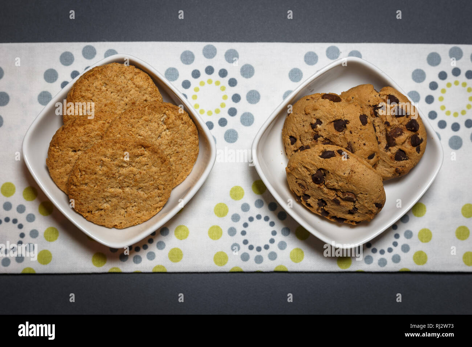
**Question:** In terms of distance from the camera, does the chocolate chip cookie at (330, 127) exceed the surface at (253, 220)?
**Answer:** no

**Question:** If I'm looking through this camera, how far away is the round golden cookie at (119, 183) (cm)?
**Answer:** 26.5

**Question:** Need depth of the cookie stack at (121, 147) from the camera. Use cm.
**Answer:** 25.3

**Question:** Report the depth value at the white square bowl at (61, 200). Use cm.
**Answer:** 27.4

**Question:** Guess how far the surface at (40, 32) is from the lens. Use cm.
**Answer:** 30.5

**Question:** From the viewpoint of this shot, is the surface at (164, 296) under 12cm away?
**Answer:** no

